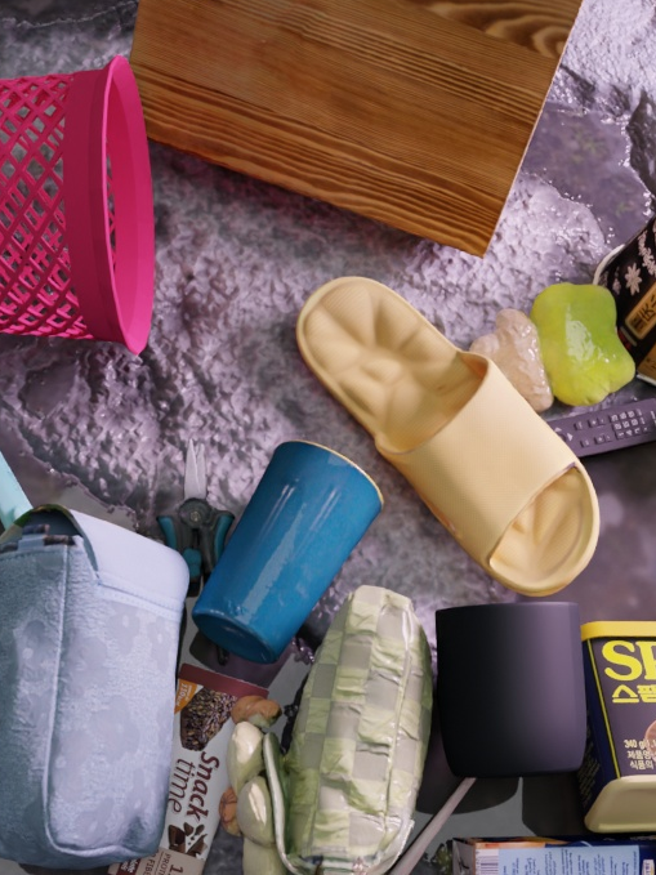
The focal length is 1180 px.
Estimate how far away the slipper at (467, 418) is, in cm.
78.2
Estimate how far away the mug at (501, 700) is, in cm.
70.1
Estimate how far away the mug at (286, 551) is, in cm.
72.4
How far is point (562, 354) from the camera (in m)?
0.822
